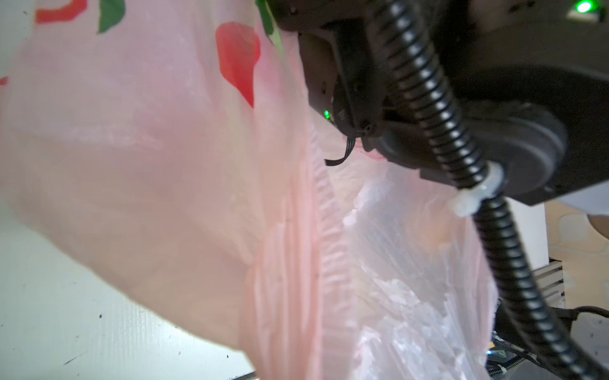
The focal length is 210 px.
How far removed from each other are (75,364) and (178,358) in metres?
0.079

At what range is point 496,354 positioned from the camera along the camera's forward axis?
392 millimetres

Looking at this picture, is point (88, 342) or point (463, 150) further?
point (88, 342)

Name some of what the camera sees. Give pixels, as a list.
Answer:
- plastic bag (289, 263)

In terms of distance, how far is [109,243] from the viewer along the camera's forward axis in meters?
0.183

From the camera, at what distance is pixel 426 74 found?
5.0 cm

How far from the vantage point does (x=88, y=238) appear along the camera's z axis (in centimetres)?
17.9

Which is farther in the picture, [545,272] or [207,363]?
[545,272]

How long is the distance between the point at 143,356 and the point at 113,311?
49 millimetres

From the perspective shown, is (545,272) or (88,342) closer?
(88,342)

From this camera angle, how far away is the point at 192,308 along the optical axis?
0.204 meters

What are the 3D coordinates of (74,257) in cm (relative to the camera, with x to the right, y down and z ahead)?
(-19.7, 5.4, 18.2)

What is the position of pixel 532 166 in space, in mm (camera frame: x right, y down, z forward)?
(56, -5, 52)

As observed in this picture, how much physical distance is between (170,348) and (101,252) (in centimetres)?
10.7

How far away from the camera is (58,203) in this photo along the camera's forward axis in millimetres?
170

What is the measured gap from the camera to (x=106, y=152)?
0.182 meters

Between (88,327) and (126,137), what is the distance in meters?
0.159

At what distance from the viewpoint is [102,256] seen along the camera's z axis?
0.608 feet
